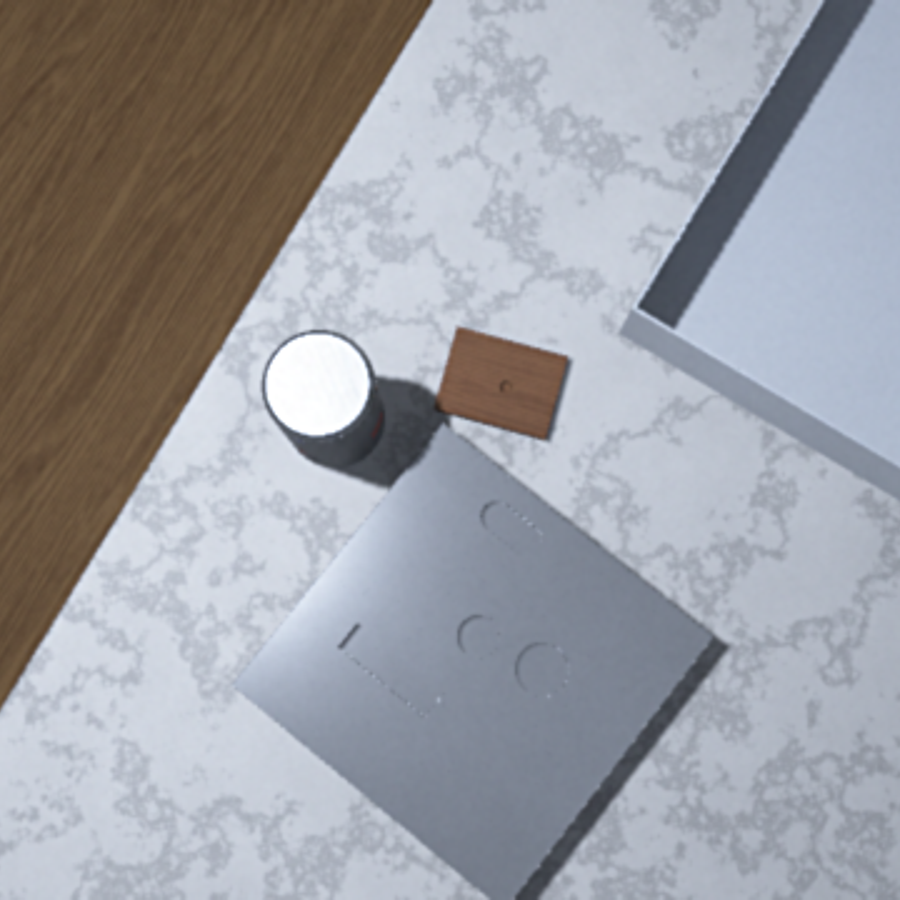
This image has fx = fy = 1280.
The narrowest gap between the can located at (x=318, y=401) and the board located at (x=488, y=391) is 0.032 m.
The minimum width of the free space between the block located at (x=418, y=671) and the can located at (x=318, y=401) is 0.027 m.
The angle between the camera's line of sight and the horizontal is 82 deg.
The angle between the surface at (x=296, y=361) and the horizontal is 1 deg.
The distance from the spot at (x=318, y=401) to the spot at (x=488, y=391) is 0.154 m.
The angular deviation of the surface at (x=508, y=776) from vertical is 90 deg.
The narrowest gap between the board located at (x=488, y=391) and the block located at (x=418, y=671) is 0.011 m.
